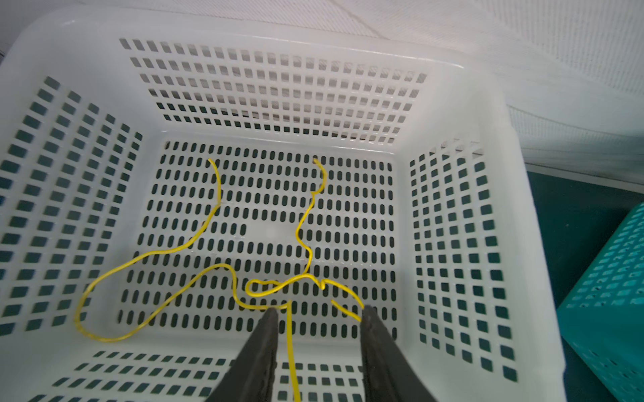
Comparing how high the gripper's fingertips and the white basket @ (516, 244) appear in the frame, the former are lower.
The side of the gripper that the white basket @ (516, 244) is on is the right.
